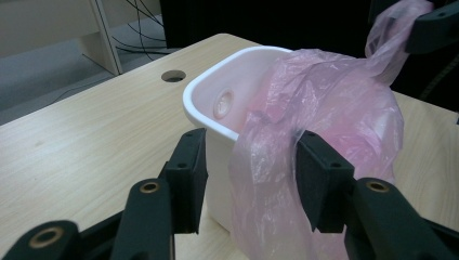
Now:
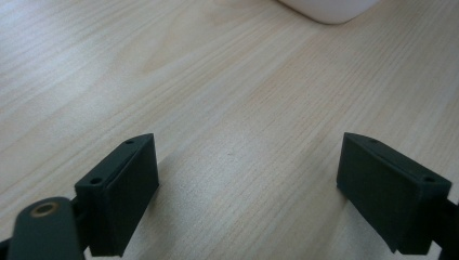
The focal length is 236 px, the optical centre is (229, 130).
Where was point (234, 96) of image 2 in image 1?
out of view
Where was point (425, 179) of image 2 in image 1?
on the gripper
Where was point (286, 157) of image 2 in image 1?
out of view
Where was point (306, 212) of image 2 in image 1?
out of view
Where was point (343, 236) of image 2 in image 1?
out of view
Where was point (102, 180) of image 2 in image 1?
on the gripper
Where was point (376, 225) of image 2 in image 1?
on the gripper
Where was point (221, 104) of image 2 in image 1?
out of view
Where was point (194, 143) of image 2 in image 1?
out of view
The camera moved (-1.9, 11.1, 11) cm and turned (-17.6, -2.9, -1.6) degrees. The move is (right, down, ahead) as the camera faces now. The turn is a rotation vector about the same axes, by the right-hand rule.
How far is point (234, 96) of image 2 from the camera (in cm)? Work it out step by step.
In image 1: out of view, so can't triangulate
Estimated depth: about 12.7 cm
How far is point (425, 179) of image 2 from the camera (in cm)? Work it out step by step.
In image 1: it moves with the camera, so can't triangulate
Estimated depth: about 6.0 cm
